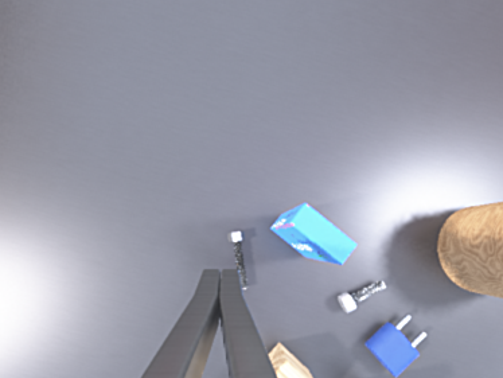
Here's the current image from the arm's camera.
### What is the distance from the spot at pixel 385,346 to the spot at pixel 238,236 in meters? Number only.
0.149

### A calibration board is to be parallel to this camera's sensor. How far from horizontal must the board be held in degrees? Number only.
10

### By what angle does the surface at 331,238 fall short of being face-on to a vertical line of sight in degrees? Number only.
0

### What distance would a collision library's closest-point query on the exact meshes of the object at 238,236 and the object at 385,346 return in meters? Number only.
0.110

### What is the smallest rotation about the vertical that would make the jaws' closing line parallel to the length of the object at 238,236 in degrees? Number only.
82

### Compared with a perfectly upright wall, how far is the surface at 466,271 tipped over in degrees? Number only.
1

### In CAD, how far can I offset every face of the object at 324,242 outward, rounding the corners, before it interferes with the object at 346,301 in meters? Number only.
0.042

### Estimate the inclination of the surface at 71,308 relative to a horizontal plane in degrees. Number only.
0

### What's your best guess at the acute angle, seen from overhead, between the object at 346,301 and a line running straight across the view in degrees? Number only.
26

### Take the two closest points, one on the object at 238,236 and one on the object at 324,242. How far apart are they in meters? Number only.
0.024

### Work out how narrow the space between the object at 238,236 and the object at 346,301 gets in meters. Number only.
0.078

